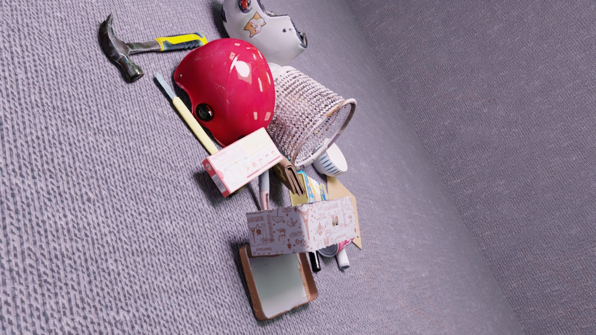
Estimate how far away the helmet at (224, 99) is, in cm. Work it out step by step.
Edges: (208, 43), (252, 132)
True size across the view ≈ 21.0 cm
Apparent size = √((252 - 208)² + (132 - 43)²) = 99 px
Focal length ≈ 430 px
Depth = focal length · true size / apparent size = 430 · 21.0 / 99 = 91.2 cm
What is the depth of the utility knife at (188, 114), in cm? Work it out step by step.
Edges: (155, 74), (215, 153)
True size across the view ≈ 19.2 cm
Apparent size = √((215 - 155)² + (153 - 74)²) = 99 px
Depth = focal length · true size / apparent size = 430 · 19.2 / 99 = 83.4 cm
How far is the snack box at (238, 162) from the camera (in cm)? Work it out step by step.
Edges: (212, 180), (272, 140)
True size across the view ≈ 13.5 cm
Apparent size = √((272 - 212)² + (180 - 140)²) = 72 px
Depth = focal length · true size / apparent size = 430 · 13.5 / 72 = 80.6 cm
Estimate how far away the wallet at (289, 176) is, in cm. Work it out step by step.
Edges: (277, 163), (305, 193)
True size across the view ≈ 9.2 cm
Apparent size = √((305 - 277)² + (193 - 163)²) = 41 px
Depth = focal length · true size / apparent size = 430 · 9.2 / 41 = 96.5 cm
